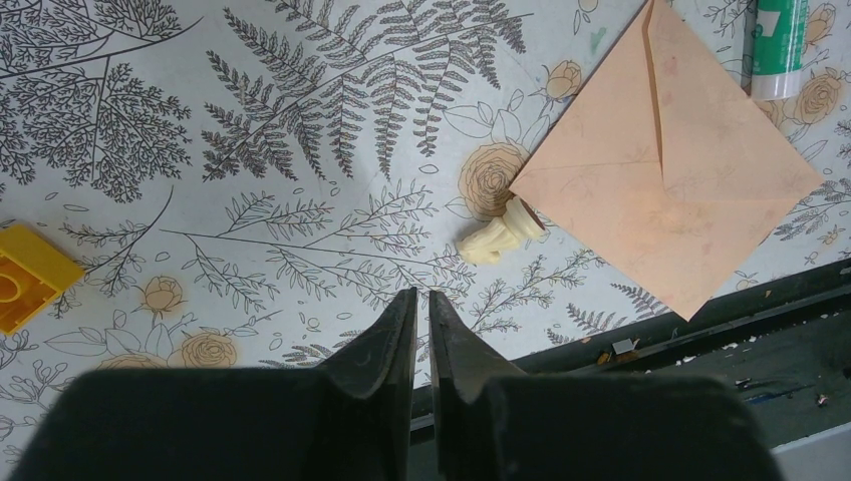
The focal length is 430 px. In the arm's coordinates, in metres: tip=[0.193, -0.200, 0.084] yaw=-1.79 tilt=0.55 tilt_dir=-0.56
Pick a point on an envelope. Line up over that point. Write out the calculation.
Envelope: pixel (665, 174)
Where the gripper would land: (392, 230)
Offset right in the picture ~ 0.148 m
Offset up in the picture ~ 0.025 m
Picture right, in the arm's axes = (cos(yaw), sin(yaw)) = (cos(-1.79), sin(-1.79)) = (-0.217, -0.976)
Picture up, in the arm's axes = (-sin(yaw), cos(yaw)) = (0.976, -0.217)
Move = offset right * picture right + offset up * picture up = 0.148 * (-0.217, -0.976) + 0.025 * (0.976, -0.217) = (-0.008, -0.150) m
Goal = tip + move = (0.193, -0.200) + (-0.008, -0.150) = (0.185, -0.350) m
Distance to move = sqrt((-0.008)**2 + (-0.150)**2) = 0.150 m
Lined up to begin with (within 0.02 m)? 0.150 >= 0.02, so no
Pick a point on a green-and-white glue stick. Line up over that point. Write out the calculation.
Green-and-white glue stick: pixel (784, 55)
Where the gripper would land: (392, 230)
Offset right in the picture ~ 0.187 m
Offset up in the picture ~ 0.085 m
Picture right, in the arm's axes = (cos(yaw), sin(yaw)) = (cos(-1.79), sin(-1.79)) = (-0.217, -0.976)
Picture up, in the arm's axes = (-sin(yaw), cos(yaw)) = (0.976, -0.217)
Move = offset right * picture right + offset up * picture up = 0.187 * (-0.217, -0.976) + 0.085 * (0.976, -0.217) = (0.042, -0.201) m
Goal = tip + move = (0.193, -0.200) + (0.042, -0.201) = (0.235, -0.401) m
Distance to move = sqrt(0.042**2 + (-0.201)**2) = 0.205 m
Lined up to begin with (within 0.02 m)? 0.205 >= 0.02, so no
